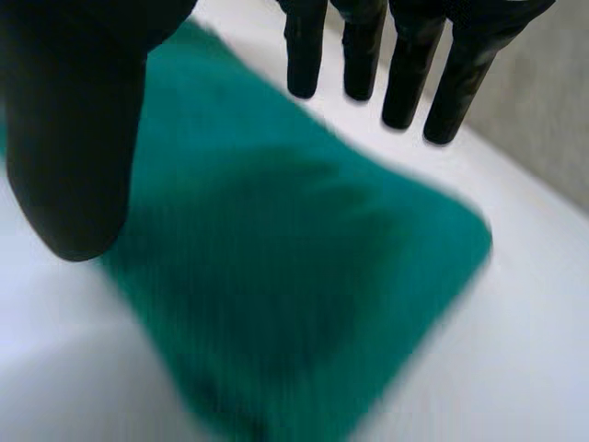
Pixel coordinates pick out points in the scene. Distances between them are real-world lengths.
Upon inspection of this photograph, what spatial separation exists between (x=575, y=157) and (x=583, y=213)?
7.9 cm

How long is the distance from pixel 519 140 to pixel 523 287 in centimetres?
27.8

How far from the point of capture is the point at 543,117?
52.2cm

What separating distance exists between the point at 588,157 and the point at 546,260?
0.195 metres

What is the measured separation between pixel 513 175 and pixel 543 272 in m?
0.181

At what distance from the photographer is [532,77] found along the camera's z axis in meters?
0.521

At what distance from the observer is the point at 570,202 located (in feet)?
1.695

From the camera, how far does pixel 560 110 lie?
1.664ft

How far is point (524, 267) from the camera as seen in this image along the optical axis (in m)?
0.395

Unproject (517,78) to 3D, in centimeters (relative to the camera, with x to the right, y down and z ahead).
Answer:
(33.7, -20.7, 53.4)

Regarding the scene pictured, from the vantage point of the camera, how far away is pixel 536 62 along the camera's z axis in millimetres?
515

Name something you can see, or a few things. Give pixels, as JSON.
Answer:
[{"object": "towel", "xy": [294, 275]}]

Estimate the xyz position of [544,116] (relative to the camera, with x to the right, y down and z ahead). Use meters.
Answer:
(0.367, -0.147, 0.521)

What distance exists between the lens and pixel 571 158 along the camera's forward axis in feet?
1.671

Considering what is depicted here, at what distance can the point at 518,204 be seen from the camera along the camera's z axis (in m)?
0.473
